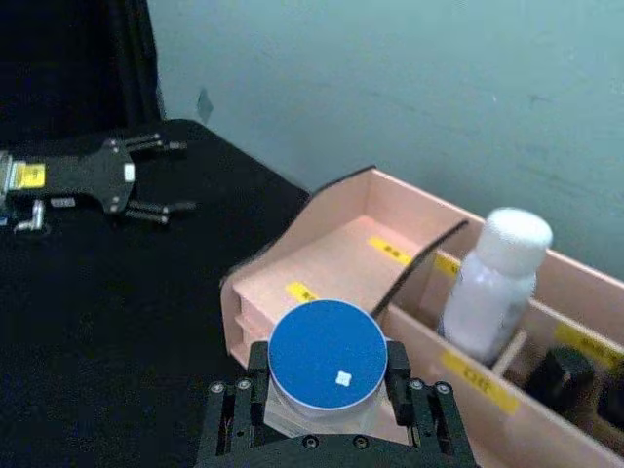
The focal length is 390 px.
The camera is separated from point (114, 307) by 400 millimetres.
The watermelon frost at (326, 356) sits 148 millimetres from the camera.
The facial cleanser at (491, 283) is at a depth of 224 millimetres.
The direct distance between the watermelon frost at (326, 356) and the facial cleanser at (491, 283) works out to 127 millimetres.
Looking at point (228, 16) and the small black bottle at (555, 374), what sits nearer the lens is the small black bottle at (555, 374).
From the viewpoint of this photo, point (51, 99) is 814 millimetres away.
